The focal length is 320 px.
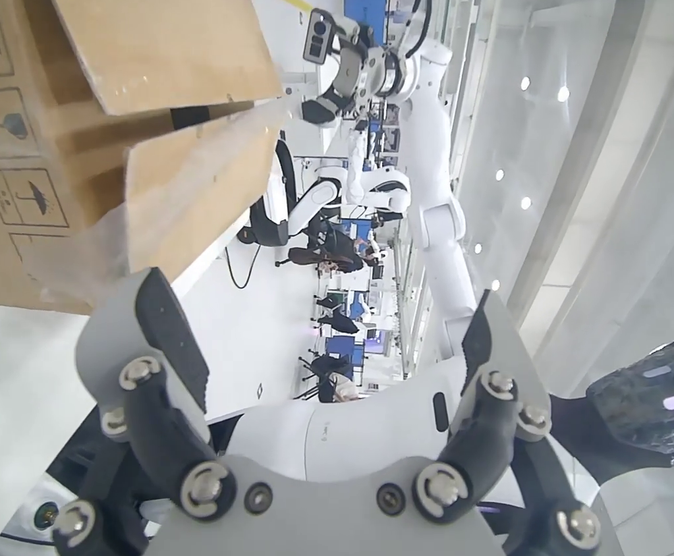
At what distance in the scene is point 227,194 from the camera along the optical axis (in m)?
0.318

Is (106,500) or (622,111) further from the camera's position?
(622,111)

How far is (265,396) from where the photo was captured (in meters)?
3.385

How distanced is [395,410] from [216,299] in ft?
5.796

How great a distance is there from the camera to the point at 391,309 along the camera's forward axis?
7478 millimetres

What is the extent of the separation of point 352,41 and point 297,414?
0.653 m

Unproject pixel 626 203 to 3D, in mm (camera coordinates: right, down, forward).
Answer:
(5643, -1449, 5990)

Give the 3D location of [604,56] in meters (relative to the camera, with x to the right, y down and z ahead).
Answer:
(5.005, -4.141, 5.527)

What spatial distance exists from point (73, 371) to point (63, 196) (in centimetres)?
27.8

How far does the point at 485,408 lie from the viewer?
7.6 cm

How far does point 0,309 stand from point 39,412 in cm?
11.8

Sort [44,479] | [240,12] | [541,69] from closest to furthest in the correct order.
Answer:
1. [240,12]
2. [44,479]
3. [541,69]

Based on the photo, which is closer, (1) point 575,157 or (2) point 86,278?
(2) point 86,278

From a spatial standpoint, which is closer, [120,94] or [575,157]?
[120,94]

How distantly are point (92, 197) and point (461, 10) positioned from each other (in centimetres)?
848.3

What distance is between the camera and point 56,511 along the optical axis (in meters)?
0.547

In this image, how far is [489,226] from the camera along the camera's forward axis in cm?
765.0

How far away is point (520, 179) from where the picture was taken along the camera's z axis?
7.036 meters

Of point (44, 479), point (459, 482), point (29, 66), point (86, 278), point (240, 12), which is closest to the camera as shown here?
point (459, 482)

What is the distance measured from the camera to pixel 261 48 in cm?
34.4

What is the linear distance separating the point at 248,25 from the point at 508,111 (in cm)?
804.4

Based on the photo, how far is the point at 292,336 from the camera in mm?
4393

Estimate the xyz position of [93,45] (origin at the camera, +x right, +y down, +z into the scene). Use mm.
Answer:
(-110, -106, 130)
